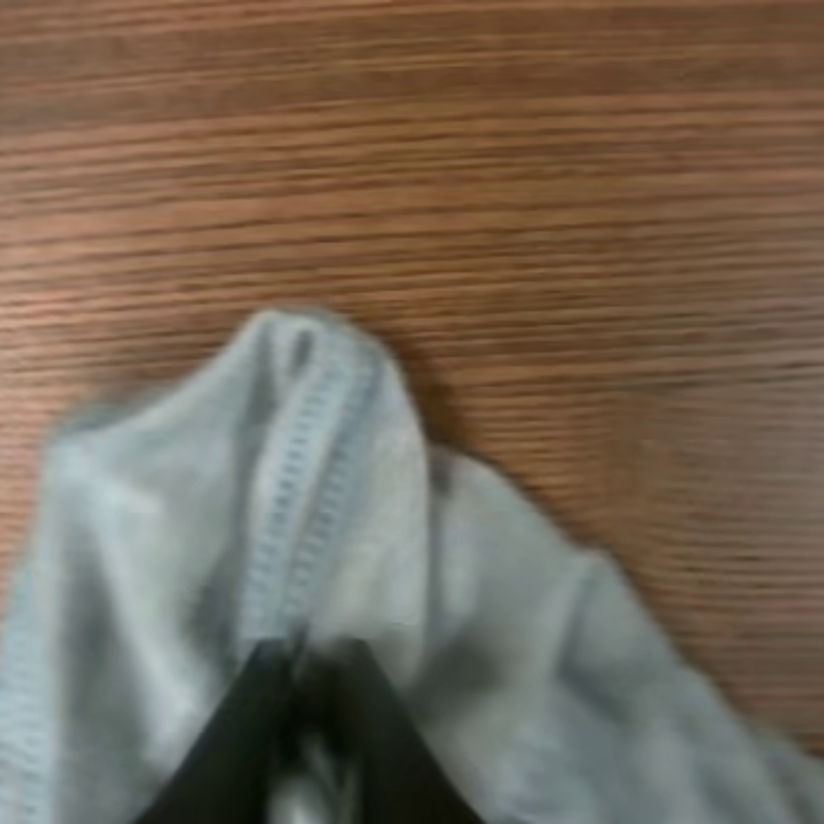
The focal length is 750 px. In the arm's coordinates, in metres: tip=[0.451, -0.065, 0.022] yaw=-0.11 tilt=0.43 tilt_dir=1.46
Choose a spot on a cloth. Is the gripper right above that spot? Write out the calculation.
Cloth: at (255, 516)
Spot straight below the gripper: (313, 620)
Error right in the picture ≈ -0.009 m
Error up in the picture ≈ 0.016 m
Picture right, in the arm's axes = (cos(yaw), sin(yaw)) = (cos(-0.11), sin(-0.11)) = (0.994, -0.110)
Picture up, in the arm's axes = (-sin(yaw), cos(yaw)) = (0.110, 0.994)
Move = error right * picture right + error up * picture up = -0.009 * (0.994, -0.110) + 0.016 * (0.110, 0.994) = (-0.007, 0.017) m
Goal = tip + move = (0.451, -0.065) + (-0.007, 0.017) = (0.444, -0.048) m
Length of the move = sqrt((-0.007)^2 + 0.017^2) = 0.018 m
Lined up (within 0.02 m)? 0.018 < 0.02, so yes
